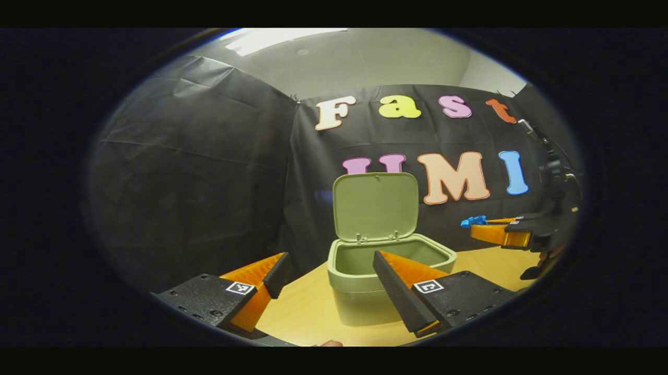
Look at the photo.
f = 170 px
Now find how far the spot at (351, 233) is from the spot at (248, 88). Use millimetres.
Approx. 963 millimetres
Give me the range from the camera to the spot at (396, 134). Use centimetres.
Approx. 73.8 centimetres
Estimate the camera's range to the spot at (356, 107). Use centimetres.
Approx. 85.5 centimetres
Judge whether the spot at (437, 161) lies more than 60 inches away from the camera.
No
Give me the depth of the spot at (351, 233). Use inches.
Approx. 14.4 inches
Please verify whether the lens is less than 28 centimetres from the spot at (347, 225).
No
